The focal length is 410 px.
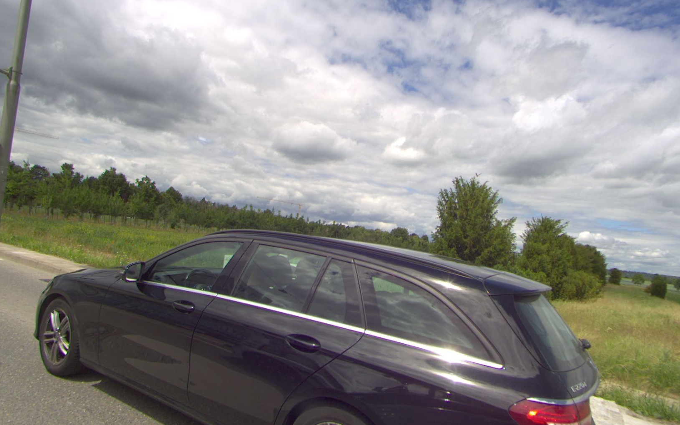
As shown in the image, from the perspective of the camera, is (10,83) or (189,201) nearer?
(10,83)

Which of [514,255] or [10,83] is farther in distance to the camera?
[514,255]

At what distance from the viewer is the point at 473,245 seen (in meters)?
15.3

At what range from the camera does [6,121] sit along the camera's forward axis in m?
13.9

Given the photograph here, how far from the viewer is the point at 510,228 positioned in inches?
612

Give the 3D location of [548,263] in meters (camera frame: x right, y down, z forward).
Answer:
(13.32, 3.15, 25.97)

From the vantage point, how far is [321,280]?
11.9ft

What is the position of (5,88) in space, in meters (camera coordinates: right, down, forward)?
(-11.14, -3.96, 14.03)

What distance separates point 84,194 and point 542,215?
49.4m

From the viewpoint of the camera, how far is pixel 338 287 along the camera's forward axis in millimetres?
3656

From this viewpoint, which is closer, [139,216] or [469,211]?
[469,211]

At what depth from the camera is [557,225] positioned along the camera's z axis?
2951 cm

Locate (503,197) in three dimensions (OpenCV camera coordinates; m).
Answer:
(6.39, -0.54, 16.14)

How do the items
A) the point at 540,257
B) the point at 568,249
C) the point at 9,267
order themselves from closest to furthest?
1. the point at 9,267
2. the point at 540,257
3. the point at 568,249

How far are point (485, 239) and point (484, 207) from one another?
1.21m

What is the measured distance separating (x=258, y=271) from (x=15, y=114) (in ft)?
51.5

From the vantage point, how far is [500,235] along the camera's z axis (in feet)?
51.7

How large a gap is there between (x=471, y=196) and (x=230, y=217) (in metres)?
57.4

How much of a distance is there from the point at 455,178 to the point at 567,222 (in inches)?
689

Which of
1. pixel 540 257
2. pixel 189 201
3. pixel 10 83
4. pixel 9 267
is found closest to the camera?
pixel 9 267

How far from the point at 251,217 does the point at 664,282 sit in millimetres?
62263

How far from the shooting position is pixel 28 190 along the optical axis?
49.7 meters

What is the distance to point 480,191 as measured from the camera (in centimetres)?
1573
